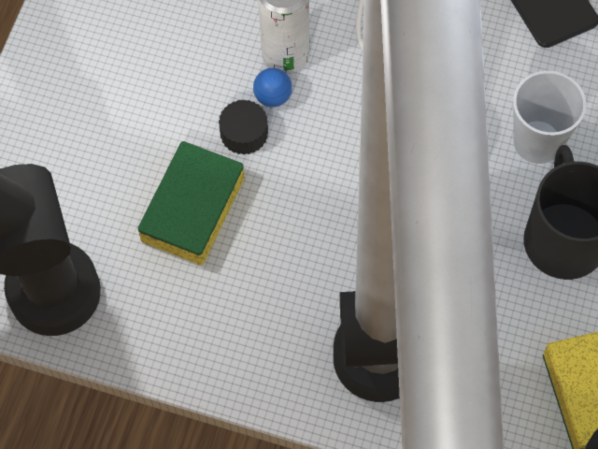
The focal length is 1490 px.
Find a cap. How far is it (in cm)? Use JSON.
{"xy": [243, 126], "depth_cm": 159.6}
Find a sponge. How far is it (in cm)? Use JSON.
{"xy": [192, 203], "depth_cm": 155.4}
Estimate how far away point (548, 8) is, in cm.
167.3
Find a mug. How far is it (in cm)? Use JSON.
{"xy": [568, 215], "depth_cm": 157.6}
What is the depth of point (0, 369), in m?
2.422
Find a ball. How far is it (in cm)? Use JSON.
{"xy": [272, 87], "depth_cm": 160.0}
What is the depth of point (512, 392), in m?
1.503
